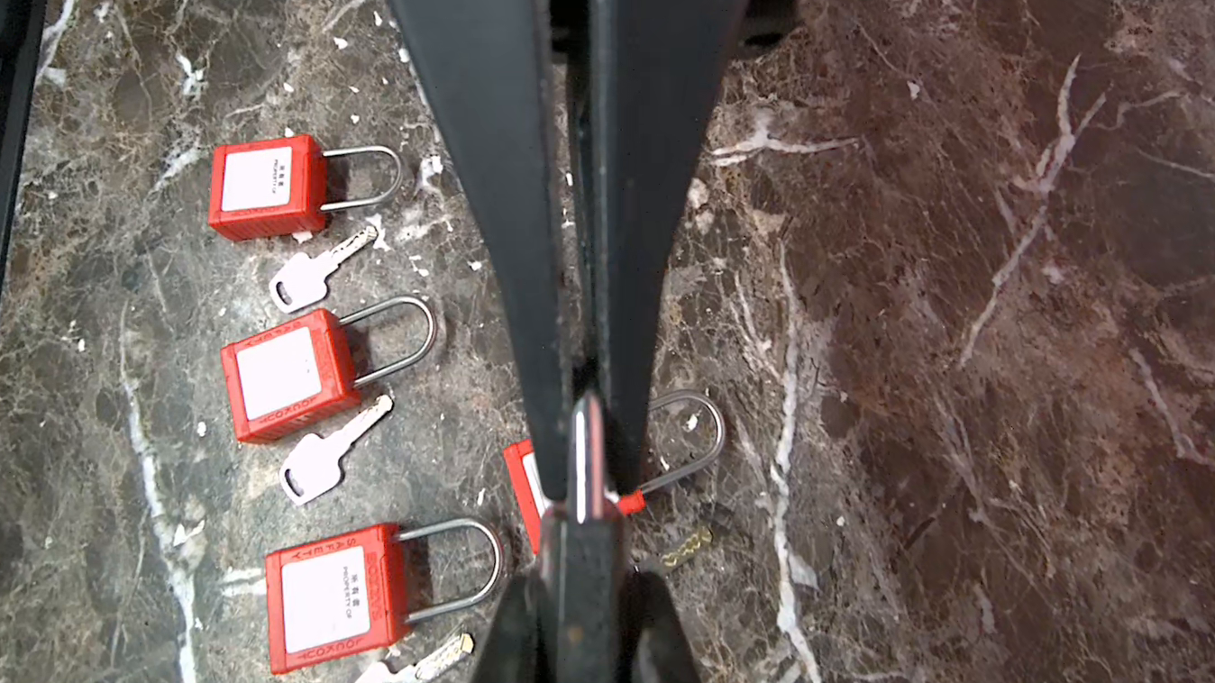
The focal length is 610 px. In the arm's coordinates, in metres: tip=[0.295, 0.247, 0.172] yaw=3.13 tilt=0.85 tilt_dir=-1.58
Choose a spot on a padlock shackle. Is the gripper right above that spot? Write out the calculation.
Padlock shackle: at (466, 522)
Spot straight below the gripper: (569, 605)
Offset right in the picture ~ -0.040 m
Offset up in the picture ~ 0.011 m
Picture right, in the arm's axes = (cos(yaw), sin(yaw)) = (cos(3.13), sin(3.13)) = (-1.000, 0.012)
Picture up, in the arm's axes = (-sin(yaw), cos(yaw)) = (-0.012, -1.000)
Move = offset right * picture right + offset up * picture up = -0.040 * (-1.000, 0.012) + 0.011 * (-0.012, -1.000) = (0.040, -0.011) m
Goal = tip + move = (0.295, 0.247) + (0.040, -0.011) = (0.335, 0.236) m
Length of the move = sqrt(0.040**2 + (-0.011)**2) = 0.041 m
Lined up (within 0.02 m)? 0.041 >= 0.02, so no
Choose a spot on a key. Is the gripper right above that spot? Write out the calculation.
Key: at (297, 285)
Spot straight below the gripper: (569, 605)
Offset right in the picture ~ -0.125 m
Offset up in the picture ~ 0.106 m
Picture right, in the arm's axes = (cos(yaw), sin(yaw)) = (cos(3.13), sin(3.13)) = (-1.000, 0.012)
Picture up, in the arm's axes = (-sin(yaw), cos(yaw)) = (-0.012, -1.000)
Move = offset right * picture right + offset up * picture up = -0.125 * (-1.000, 0.012) + 0.106 * (-0.012, -1.000) = (0.124, -0.107) m
Goal = tip + move = (0.295, 0.247) + (0.124, -0.107) = (0.419, 0.140) m
Length of the move = sqrt(0.124**2 + (-0.107)**2) = 0.164 m
Lined up (within 0.02 m)? 0.164 >= 0.02, so no
